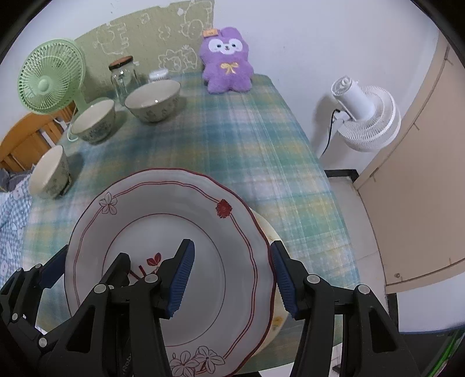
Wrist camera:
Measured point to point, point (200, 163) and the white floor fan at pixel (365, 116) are 0.573 m apart.
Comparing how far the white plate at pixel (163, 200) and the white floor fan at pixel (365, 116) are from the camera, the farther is the white floor fan.
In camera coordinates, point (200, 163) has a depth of 0.297 m.
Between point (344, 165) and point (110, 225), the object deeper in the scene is point (344, 165).
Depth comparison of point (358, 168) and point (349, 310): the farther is point (358, 168).
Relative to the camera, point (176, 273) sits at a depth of 0.080 m.
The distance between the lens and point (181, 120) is 0.357 m.
